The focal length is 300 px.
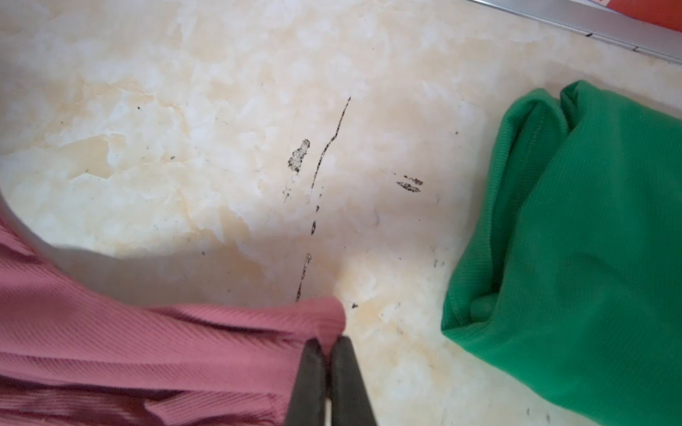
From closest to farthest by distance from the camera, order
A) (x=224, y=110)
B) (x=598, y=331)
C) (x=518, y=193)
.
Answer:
(x=598, y=331) → (x=518, y=193) → (x=224, y=110)

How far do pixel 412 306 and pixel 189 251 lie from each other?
0.472 ft

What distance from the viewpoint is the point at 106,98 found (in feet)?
0.670

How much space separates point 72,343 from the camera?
0.156 meters

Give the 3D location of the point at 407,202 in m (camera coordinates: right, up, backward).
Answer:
(0.043, 0.007, -0.198)

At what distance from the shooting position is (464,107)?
0.207m

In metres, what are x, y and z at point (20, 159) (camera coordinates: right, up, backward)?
(-0.223, 0.035, -0.197)

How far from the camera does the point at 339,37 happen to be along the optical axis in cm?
21.3

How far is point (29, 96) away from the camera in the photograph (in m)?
0.203

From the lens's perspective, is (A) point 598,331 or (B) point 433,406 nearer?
(A) point 598,331

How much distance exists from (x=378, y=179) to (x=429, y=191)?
33mm

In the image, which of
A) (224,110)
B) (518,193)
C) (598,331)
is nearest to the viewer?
(598,331)

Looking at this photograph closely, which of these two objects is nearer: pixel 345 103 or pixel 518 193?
pixel 518 193

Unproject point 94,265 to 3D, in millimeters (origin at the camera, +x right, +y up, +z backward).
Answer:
(-159, -31, -189)

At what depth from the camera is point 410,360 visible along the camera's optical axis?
7.32 inches

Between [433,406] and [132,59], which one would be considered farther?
[132,59]

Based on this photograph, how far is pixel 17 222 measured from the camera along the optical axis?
0.629ft

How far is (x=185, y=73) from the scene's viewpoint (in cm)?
20.7

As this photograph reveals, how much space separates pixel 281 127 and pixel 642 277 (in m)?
0.211

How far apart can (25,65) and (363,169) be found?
0.260 m

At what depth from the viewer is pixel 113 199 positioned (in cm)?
19.5

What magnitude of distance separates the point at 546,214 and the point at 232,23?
238 millimetres

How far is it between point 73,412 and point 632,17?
0.454m
